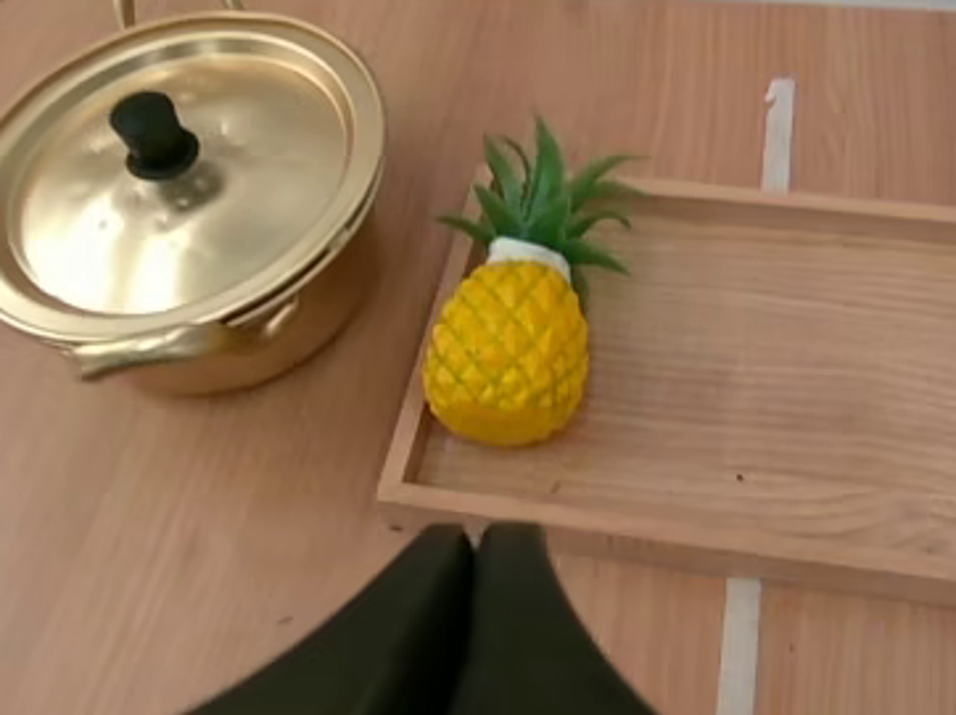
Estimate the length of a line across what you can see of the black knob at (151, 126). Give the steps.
True size ≈ 3.4 cm
Endpoints: (138, 93), (173, 179)
Size in pixels = √((173 − 138)² + (179 − 93)²) = 93 px
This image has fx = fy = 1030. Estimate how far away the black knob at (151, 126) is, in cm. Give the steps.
Distance from the camera = focal length × true size ÷ size in pixels = 1030 × 3.4 ÷ 93 = 37.7 cm
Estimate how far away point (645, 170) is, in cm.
47.5
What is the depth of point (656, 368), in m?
0.405
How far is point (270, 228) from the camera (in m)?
0.375
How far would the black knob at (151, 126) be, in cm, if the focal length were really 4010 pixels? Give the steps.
Distance from the camera = focal length × true size ÷ size in pixels = 4010 × 3.4 ÷ 93 = 146.6 cm
